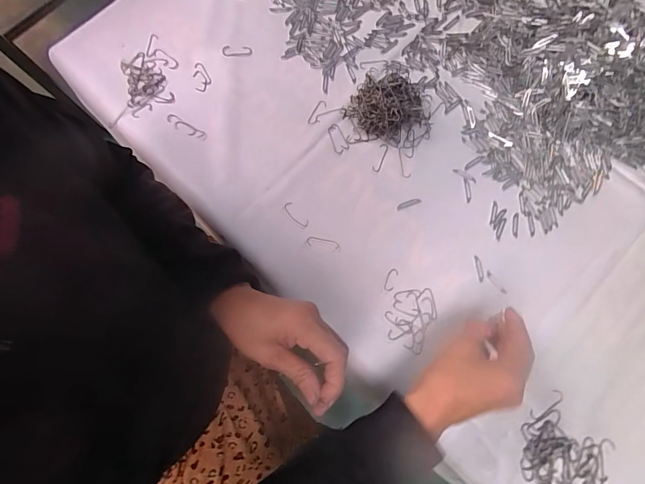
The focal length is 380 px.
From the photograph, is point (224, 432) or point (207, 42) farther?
point (207, 42)

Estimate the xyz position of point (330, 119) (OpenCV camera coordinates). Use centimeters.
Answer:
(1.2, -16.8, 51.8)

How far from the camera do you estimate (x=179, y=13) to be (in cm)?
56.4

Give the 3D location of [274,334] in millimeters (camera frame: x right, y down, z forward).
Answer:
(-37, 72, 293)

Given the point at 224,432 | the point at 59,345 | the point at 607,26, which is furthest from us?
the point at 607,26

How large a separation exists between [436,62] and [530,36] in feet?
0.43

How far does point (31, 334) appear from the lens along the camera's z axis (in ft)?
0.74

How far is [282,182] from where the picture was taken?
502mm

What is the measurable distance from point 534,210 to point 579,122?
139 mm

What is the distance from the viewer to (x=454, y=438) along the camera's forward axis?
42.4cm

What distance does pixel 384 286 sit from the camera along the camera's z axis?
468 millimetres

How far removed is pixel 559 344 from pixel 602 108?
31.8 cm

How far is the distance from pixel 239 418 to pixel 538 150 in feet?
1.71

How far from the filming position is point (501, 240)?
0.48m

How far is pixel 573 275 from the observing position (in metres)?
0.47

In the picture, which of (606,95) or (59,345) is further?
(606,95)

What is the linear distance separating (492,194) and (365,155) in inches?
6.85

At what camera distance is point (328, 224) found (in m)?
0.49

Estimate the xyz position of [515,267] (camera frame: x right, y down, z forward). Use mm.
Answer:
(241, 32, 471)

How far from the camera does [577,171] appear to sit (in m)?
0.50

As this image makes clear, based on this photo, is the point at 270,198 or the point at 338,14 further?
the point at 338,14

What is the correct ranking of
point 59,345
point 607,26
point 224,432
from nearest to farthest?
1. point 59,345
2. point 224,432
3. point 607,26

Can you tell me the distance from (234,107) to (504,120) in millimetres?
373
